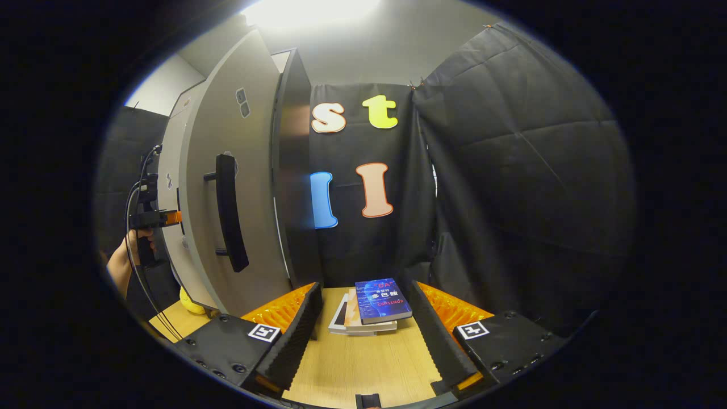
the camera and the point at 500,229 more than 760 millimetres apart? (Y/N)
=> N
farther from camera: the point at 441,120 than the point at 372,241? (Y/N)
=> N
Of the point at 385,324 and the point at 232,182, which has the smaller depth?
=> the point at 232,182
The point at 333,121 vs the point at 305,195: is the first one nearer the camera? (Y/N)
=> N
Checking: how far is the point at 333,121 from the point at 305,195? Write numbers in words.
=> five hundred fifty-seven millimetres
